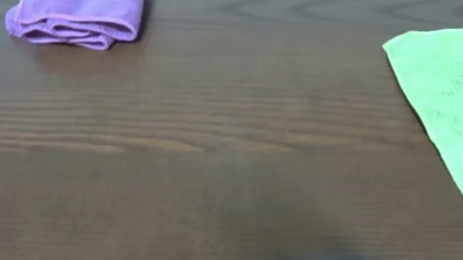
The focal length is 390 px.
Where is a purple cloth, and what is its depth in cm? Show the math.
Location: (78, 10)
Opposite edges: (16, 4), (142, 11)
Size in the image = √((142 - 16)² + (11 - 4)²) = 126 px
Actual size ≈ 12.7 cm
Distance from the camera = focal length · actual size / size in the image = 390 · 12.7 / 126 = 39.3 cm
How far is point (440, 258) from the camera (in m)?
0.25
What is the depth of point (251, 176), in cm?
29.4
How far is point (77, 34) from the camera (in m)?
0.40
